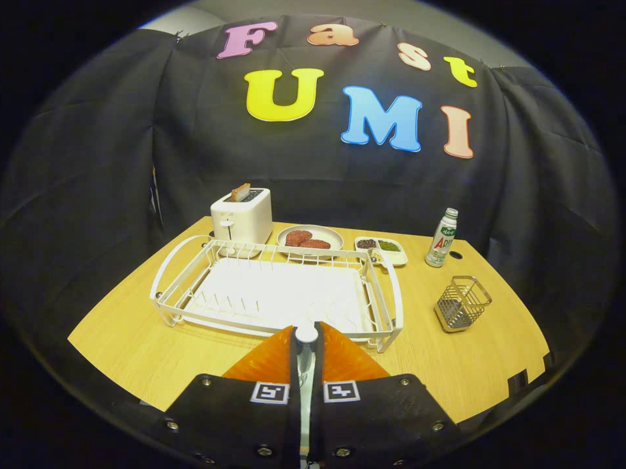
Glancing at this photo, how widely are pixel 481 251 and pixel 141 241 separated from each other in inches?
67.97

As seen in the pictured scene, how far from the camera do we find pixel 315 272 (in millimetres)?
513

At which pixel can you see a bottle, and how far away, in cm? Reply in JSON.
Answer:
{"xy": [443, 238], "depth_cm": 53.5}

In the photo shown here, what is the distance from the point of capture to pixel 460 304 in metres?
0.329

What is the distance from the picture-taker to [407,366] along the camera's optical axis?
261 millimetres

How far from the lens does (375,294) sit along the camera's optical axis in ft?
1.430

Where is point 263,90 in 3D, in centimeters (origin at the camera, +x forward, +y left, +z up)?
(67.2, 20.0, 69.3)

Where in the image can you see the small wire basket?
(462, 303)

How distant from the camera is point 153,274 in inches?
18.28

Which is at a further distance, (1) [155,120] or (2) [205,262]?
(1) [155,120]

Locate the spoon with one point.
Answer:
(306, 335)

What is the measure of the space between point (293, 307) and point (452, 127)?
1.071 metres

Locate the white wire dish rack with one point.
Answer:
(394, 307)

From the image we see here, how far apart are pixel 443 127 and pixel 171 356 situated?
1.259 metres

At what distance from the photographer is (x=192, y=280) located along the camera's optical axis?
44.7 cm

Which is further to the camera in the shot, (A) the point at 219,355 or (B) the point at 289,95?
(B) the point at 289,95

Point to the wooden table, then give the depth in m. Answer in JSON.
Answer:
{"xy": [148, 351], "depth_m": 0.237}

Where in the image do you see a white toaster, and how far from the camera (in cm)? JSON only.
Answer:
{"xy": [242, 218], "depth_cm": 49.9}

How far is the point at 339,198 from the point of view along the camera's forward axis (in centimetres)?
87.9

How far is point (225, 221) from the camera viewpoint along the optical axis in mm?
494

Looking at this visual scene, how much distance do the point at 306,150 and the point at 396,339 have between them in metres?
0.787

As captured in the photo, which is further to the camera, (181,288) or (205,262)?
(205,262)

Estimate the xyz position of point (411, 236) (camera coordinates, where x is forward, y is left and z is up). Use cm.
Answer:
(80.3, -40.1, -0.7)
